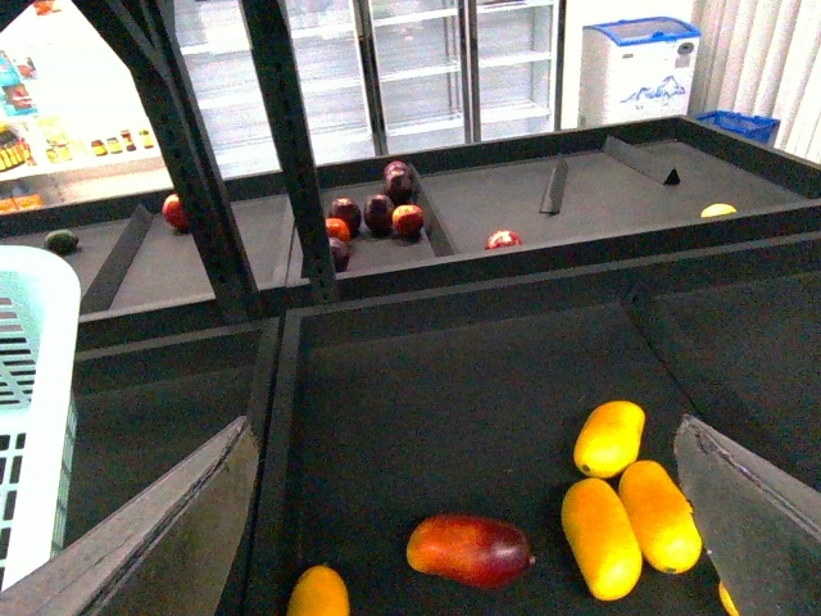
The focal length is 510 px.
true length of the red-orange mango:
12.1 cm
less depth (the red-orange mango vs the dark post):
The red-orange mango
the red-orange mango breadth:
6.5 cm
